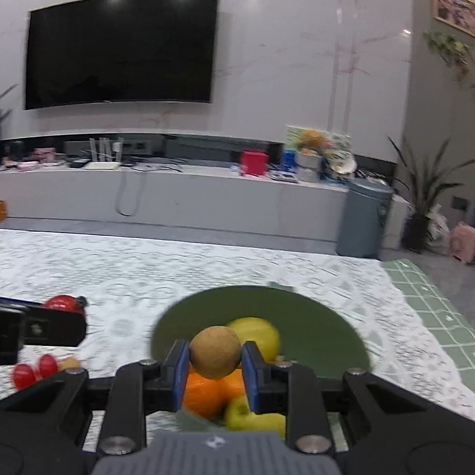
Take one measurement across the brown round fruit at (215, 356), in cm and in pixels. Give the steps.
True span: about 2.3 cm
Opposite edges: (215, 326), (215, 379)
Span in pixels = 379 - 326 = 53 px
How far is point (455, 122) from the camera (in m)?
1.640
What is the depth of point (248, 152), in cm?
181.2
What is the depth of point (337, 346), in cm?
31.7
